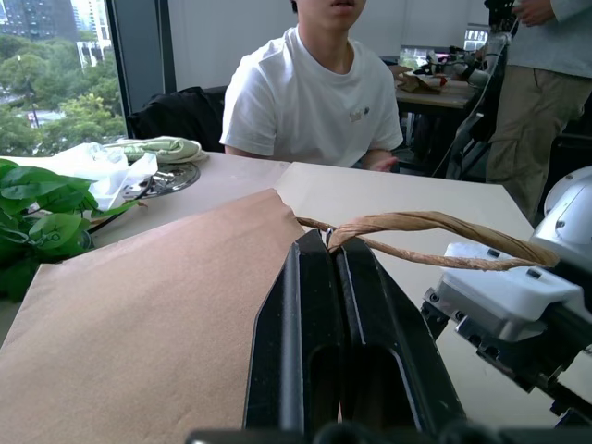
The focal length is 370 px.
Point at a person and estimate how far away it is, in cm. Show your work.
Pixel: (314, 92)
Edges: (235, 71), (394, 88)
Size in pixels = sqrt((394 - 235)^2 + (88 - 71)^2) = 160 px
Physical size ≈ 39.5 cm
Distance from the camera = focal length * physical size / size in pixels = 370 * 39.5 / 160 = 91.3 cm
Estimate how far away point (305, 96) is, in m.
0.849
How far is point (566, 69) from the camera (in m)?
1.003
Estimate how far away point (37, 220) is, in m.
0.343
